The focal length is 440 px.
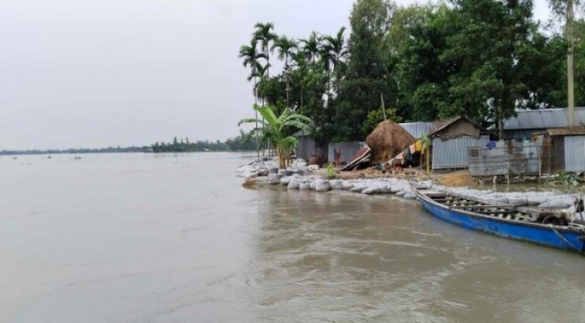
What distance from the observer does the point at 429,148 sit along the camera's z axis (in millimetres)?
20594

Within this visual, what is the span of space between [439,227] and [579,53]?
1670cm

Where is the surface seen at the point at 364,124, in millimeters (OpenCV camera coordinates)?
(4285, -2200, 25844)

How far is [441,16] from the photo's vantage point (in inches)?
940

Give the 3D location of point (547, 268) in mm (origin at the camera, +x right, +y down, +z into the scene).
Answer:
(4403, 1854, 7523)

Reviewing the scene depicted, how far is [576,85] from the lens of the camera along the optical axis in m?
23.7

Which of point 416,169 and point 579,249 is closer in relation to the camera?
point 579,249

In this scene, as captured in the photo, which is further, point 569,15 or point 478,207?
point 569,15

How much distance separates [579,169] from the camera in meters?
16.8

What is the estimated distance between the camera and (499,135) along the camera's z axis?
2058 centimetres

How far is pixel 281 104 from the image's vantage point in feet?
114

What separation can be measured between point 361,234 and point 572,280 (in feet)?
15.5

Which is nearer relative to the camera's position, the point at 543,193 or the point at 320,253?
the point at 320,253

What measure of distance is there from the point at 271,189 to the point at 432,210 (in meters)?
9.93

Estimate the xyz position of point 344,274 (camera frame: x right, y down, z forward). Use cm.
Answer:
(91, 197, 760)

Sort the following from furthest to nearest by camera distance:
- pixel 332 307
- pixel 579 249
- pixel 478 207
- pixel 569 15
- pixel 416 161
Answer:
pixel 416 161, pixel 569 15, pixel 478 207, pixel 579 249, pixel 332 307

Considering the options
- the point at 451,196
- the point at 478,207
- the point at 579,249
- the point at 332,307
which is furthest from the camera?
the point at 451,196

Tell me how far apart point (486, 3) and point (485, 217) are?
1315 centimetres

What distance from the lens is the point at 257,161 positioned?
40719mm

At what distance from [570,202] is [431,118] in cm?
1444

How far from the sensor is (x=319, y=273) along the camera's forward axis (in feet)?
25.2

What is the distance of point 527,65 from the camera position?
18969mm

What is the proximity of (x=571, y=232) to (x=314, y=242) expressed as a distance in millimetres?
5037
